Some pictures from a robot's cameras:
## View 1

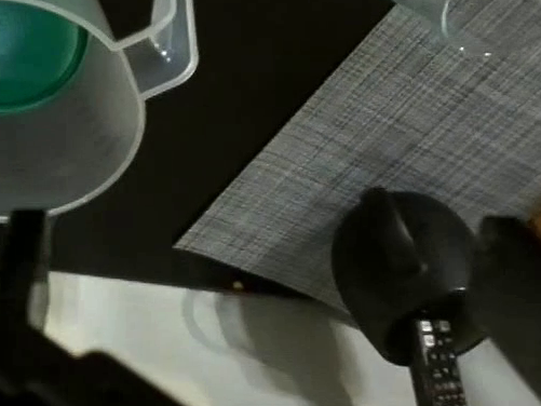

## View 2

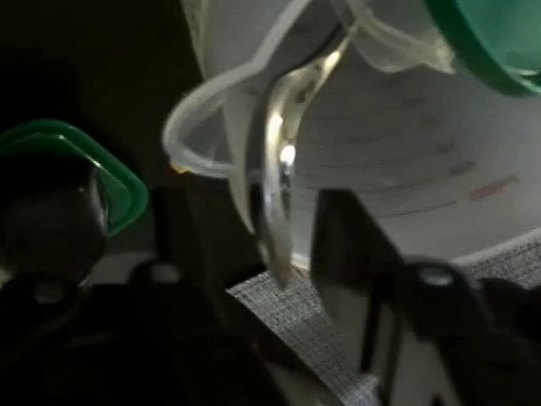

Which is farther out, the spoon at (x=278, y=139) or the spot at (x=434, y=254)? the spot at (x=434, y=254)
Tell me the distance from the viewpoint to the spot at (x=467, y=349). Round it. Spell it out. eleven centimetres
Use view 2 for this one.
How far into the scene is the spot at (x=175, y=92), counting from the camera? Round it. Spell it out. thirty-two centimetres
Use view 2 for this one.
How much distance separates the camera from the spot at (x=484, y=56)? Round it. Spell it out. eighteen centimetres
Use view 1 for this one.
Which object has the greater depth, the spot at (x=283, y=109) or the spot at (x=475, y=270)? the spot at (x=283, y=109)
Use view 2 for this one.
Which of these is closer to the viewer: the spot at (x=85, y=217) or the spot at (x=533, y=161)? the spot at (x=533, y=161)
